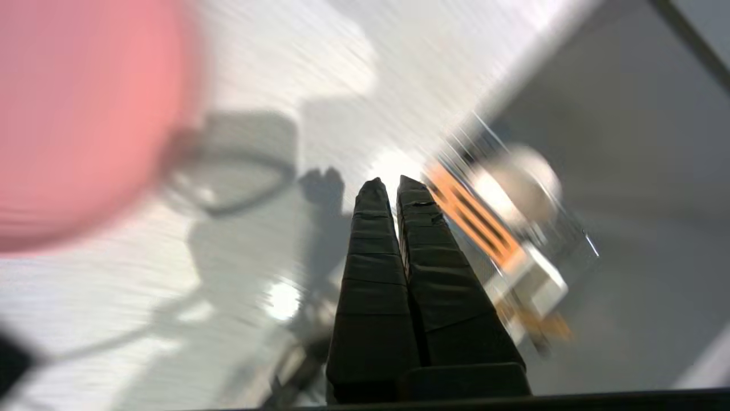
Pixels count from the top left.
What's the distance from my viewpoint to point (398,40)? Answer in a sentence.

The distance from the camera to point (398,40) is 9.3 inches.

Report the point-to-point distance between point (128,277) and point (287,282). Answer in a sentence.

From point (128,277) to point (287,282) it is 4.0 inches.

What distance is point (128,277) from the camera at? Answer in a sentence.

From where the picture was taken, point (128,277) is about 9.2 inches away.

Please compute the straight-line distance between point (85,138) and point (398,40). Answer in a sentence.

The distance of point (85,138) from point (398,40) is about 7.9 inches.

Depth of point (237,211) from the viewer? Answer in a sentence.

The depth at point (237,211) is 9.3 inches.

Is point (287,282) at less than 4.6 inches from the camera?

No.

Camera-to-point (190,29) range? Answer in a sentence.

Along the camera's viewing axis, point (190,29) is 8.7 inches out.

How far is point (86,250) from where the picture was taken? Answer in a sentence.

In this image, the depth of point (86,250) is roughly 9.1 inches.

